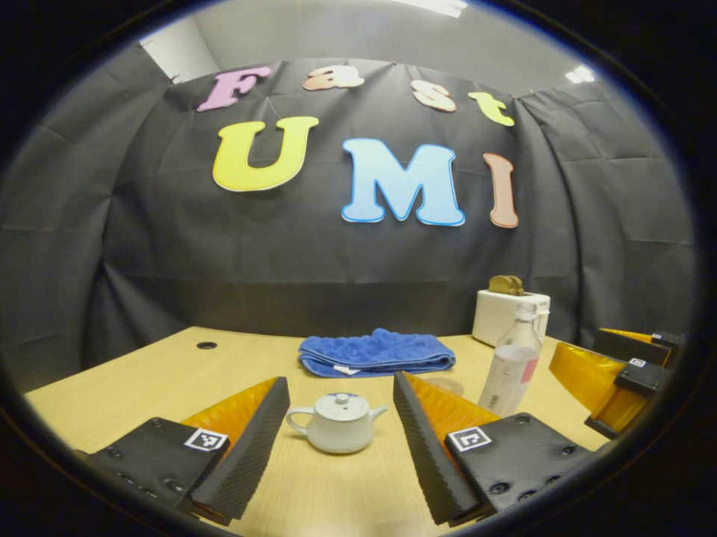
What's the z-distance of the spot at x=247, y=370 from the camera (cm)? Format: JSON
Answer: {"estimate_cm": 42.6}
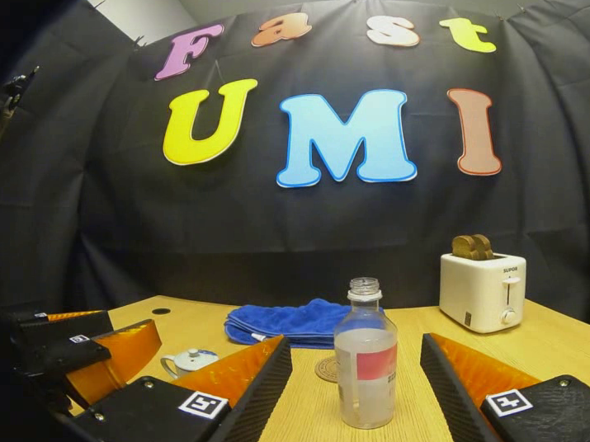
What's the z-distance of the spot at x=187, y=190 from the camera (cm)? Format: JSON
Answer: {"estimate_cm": 73.2}
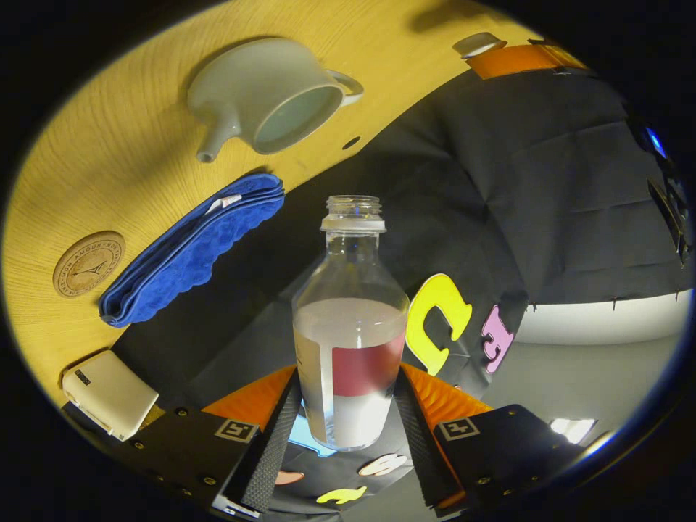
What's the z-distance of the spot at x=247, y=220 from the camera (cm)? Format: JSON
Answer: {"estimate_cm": 33.3}
